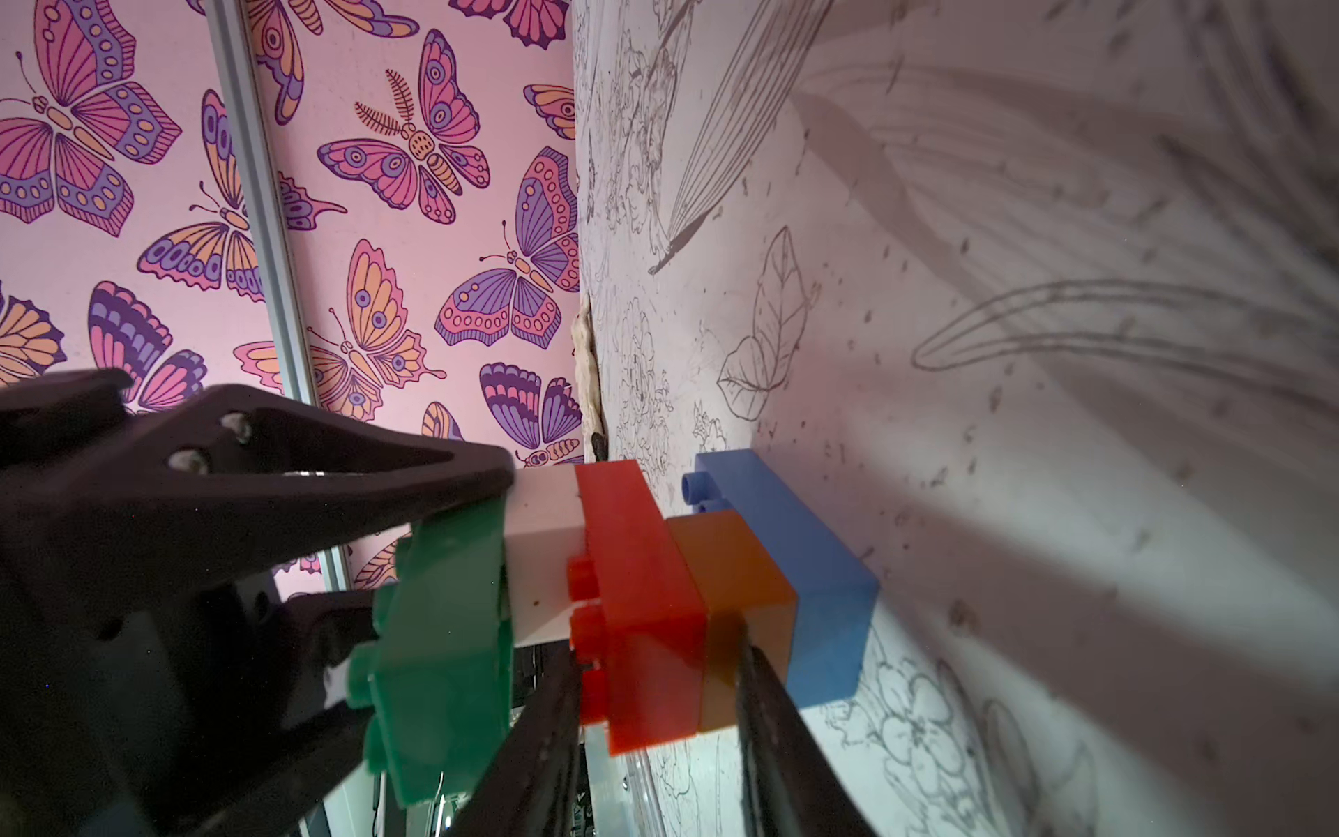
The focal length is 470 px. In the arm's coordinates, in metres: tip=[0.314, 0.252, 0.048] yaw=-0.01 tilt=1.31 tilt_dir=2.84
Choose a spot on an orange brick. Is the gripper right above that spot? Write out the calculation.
Orange brick: at (746, 591)
Where the gripper would land: (661, 678)
Offset right in the picture ≈ 0.001 m
Offset up in the picture ≈ 0.016 m
Picture right, in the arm's axes = (cos(yaw), sin(yaw)) = (cos(-0.01), sin(-0.01)) = (1.000, -0.010)
Picture up, in the arm's axes = (-sin(yaw), cos(yaw)) = (0.010, 1.000)
Move = offset right · picture right + offset up · picture up = 0.001 · (1.000, -0.010) + 0.016 · (0.010, 1.000) = (0.001, 0.016) m
New position = tip + move = (0.314, 0.252) + (0.001, 0.016) = (0.315, 0.268) m
Length of the move = √(0.001² + 0.016²) = 0.016 m
Lined up (within 0.02 m)? 0.016 < 0.02, so yes
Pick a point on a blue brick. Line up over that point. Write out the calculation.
Blue brick: at (732, 480)
Where the gripper would land: (661, 678)
Offset right in the picture ≈ -0.039 m (measured parallel to the ground, though from here the point appears right of the landing spot)
Offset up in the picture ≈ 0.024 m
Picture right, in the arm's axes = (cos(yaw), sin(yaw)) = (cos(-0.01), sin(-0.01)) = (1.000, -0.010)
Picture up, in the arm's axes = (-sin(yaw), cos(yaw)) = (0.010, 1.000)
Move = offset right · picture right + offset up · picture up = -0.039 · (1.000, -0.010) + 0.024 · (0.010, 1.000) = (-0.039, 0.024) m
New position = tip + move = (0.314, 0.252) + (-0.039, 0.024) = (0.275, 0.276) m
Length of the move = √((-0.039)² + 0.024²) = 0.046 m
Already lined up (within 0.02 m)? 0.046 ≥ 0.02, so no
